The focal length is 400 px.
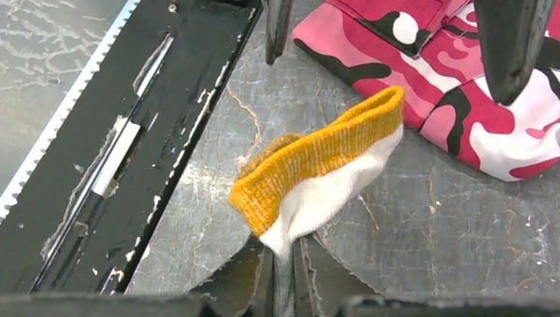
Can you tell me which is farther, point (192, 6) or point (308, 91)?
point (192, 6)

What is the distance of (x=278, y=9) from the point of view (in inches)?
5.00

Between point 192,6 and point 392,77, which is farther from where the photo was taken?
point 192,6

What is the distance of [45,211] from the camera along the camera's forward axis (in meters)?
0.333

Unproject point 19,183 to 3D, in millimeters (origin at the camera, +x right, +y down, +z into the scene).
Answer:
(-221, 21, 344)

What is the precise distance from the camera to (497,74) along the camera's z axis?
13.7cm

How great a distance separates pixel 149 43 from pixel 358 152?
13.25 inches

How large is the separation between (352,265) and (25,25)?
392mm

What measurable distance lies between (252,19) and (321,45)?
0.088 meters

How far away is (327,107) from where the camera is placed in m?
0.370

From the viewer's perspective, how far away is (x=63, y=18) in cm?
41.4

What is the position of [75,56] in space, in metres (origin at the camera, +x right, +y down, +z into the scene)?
(-0.197, -0.098, 0.395)

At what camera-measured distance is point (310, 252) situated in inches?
4.08

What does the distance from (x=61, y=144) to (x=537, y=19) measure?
359 millimetres

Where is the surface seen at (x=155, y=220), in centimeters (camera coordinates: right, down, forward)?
(-10.3, 5.1, 33.2)

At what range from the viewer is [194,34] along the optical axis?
0.403 meters

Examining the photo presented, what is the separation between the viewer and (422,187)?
0.337 metres

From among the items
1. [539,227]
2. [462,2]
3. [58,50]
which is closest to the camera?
[539,227]

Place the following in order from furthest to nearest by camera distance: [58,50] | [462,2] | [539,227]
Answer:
[58,50] → [462,2] → [539,227]

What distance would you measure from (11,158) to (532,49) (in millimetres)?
388

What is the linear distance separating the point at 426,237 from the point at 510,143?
9.8cm

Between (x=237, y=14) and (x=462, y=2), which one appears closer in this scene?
(x=462, y=2)

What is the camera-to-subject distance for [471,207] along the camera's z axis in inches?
12.99
